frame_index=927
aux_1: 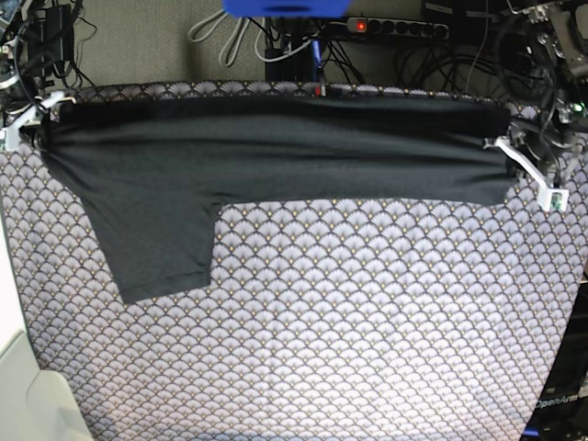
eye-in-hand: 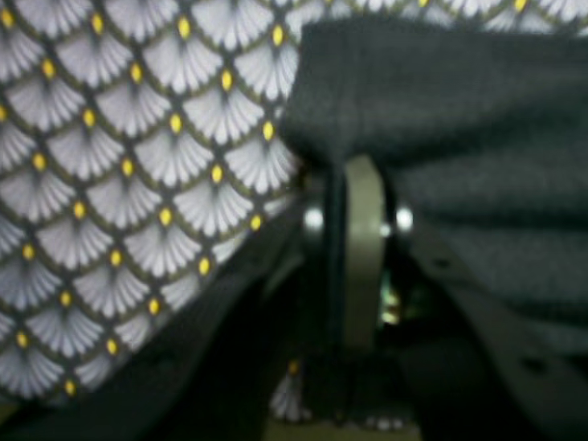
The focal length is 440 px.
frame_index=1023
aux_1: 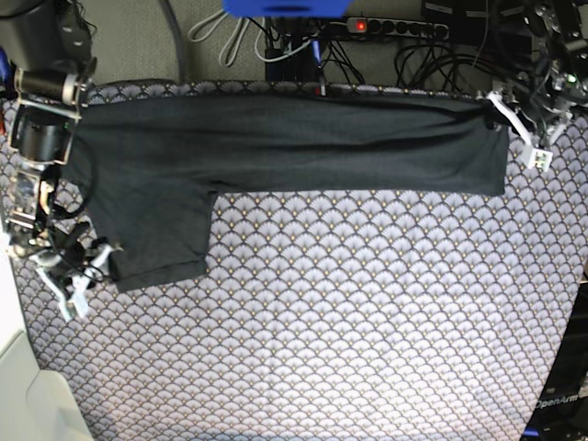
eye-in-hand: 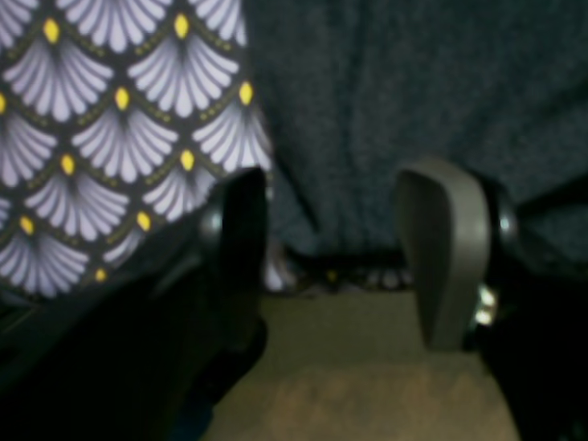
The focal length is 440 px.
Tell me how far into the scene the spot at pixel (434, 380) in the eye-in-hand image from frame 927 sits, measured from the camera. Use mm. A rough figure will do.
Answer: Close to 80 mm.
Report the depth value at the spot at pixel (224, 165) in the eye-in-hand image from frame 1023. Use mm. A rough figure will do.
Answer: I'd estimate 144 mm.
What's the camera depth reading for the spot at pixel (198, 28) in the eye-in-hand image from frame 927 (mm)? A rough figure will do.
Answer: The camera is 189 mm from the spot at pixel (198, 28) in the eye-in-hand image from frame 927.
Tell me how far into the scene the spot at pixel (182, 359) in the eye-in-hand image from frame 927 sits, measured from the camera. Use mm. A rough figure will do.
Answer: Its depth is about 64 mm.
